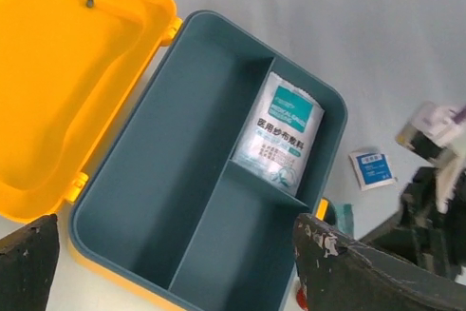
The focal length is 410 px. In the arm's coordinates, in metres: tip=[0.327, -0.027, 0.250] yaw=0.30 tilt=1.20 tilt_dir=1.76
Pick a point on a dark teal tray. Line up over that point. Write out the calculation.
Dark teal tray: pixel (182, 222)
Going straight down, the gripper lands at: (117, 261)
Error right in the image: about 0.046 m
Error up in the image: about 0.029 m
Image right, in the arm's axes = (cos(yaw), sin(yaw)) = (cos(0.30), sin(0.30)) = (0.955, 0.296)
Image up, in the arm's axes = (-sin(yaw), cos(yaw)) = (-0.296, 0.955)
Move = error right * image right + error up * image up = 0.046 * (0.955, 0.296) + 0.029 * (-0.296, 0.955) = (0.035, 0.041) m
Goal = tip + move = (0.327, -0.027) + (0.035, 0.041) = (0.362, 0.014) m
Distance to move = sqrt(0.035^2 + 0.041^2) = 0.054 m
Lined up before moving (within 0.02 m)? 0.054 >= 0.02, so no
